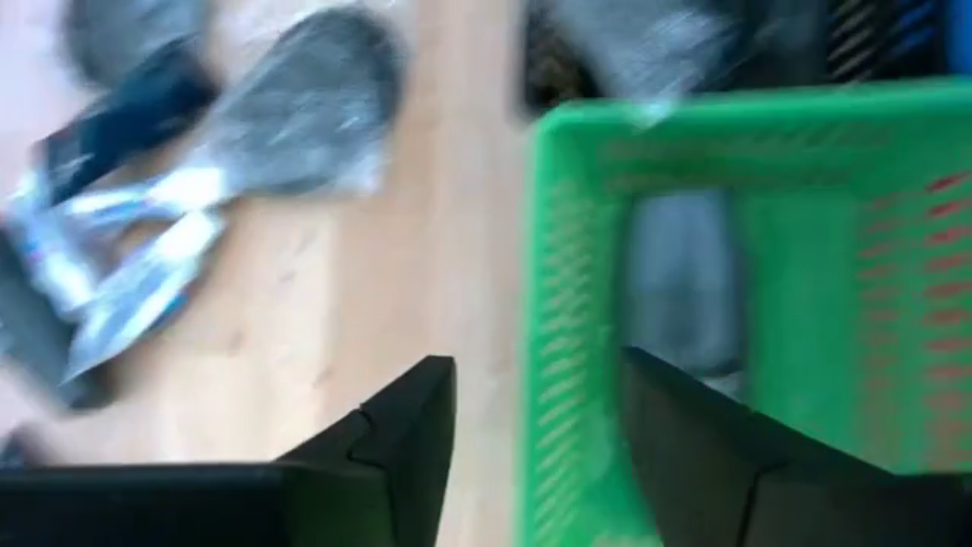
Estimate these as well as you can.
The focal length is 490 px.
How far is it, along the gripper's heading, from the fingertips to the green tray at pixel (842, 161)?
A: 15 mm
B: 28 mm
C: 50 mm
C: 50 mm
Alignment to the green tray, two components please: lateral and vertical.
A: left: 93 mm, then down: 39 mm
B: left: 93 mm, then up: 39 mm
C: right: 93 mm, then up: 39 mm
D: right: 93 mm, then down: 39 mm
C: right: 93 mm, then up: 39 mm
